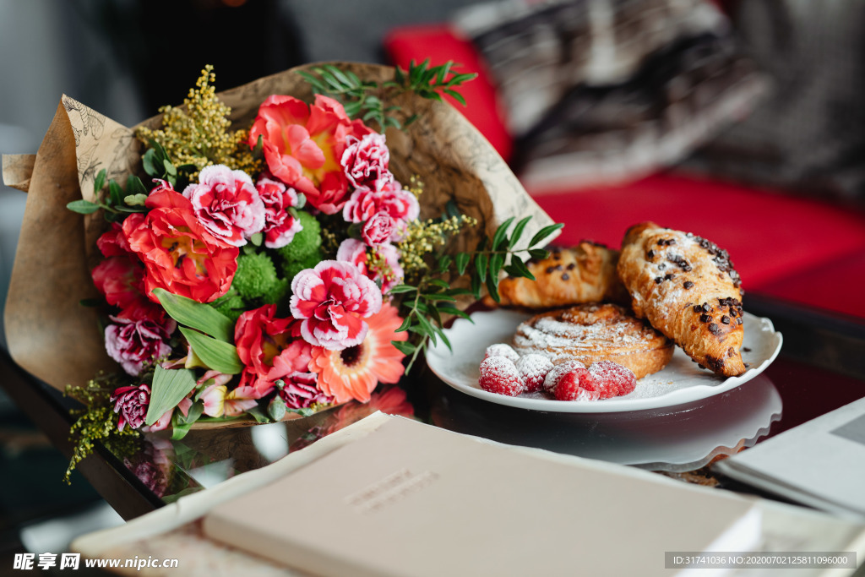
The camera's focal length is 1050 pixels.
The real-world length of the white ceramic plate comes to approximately 0.242 m.
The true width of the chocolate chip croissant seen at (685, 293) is 0.071 m.
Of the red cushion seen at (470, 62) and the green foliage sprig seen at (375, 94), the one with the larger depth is the red cushion.
